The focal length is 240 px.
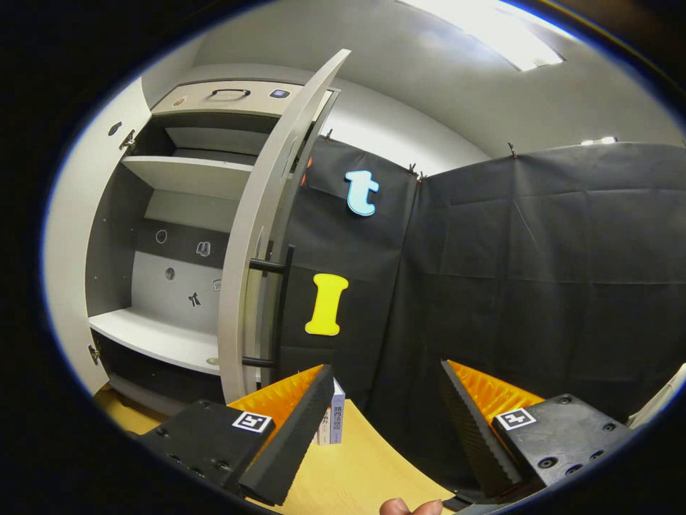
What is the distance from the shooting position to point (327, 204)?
108.5 centimetres

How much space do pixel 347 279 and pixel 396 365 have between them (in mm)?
585

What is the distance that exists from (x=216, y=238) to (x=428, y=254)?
0.940 metres

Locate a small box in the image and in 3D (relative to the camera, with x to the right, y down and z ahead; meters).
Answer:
(332, 422), at (-0.056, 0.520, 0.488)

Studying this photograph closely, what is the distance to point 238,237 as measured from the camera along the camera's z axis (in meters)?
0.155

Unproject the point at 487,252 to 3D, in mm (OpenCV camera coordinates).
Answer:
(582, -28, 794)

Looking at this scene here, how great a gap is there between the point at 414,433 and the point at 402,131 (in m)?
2.277

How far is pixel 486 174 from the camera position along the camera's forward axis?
2.851 feet

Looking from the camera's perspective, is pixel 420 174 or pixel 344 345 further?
pixel 420 174

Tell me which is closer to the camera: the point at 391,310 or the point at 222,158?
the point at 222,158

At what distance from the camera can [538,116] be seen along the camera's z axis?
1112 mm

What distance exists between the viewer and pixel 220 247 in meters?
0.638

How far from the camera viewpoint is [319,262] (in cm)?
106.6

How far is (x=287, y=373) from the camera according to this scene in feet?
3.201

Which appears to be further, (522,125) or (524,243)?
(522,125)

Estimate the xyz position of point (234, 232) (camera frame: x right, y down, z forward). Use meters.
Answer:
(-0.080, -0.021, 0.155)

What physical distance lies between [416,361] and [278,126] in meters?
1.142

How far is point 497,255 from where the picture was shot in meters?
0.749
